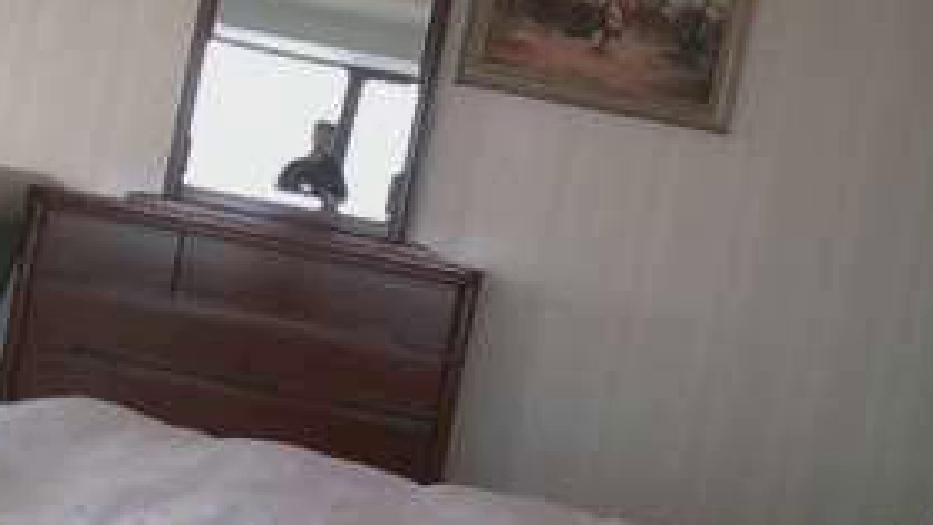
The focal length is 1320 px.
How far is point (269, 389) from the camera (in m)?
3.264
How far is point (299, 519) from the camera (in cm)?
138.2
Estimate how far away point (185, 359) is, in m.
3.264
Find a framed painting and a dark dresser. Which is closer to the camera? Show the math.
Framed painting: at (606, 1), depth ≈ 373.0 cm
Dark dresser: at (229, 322), depth ≈ 326.6 cm
Compare the depths: 326.6 < 373.0
Answer: dark dresser
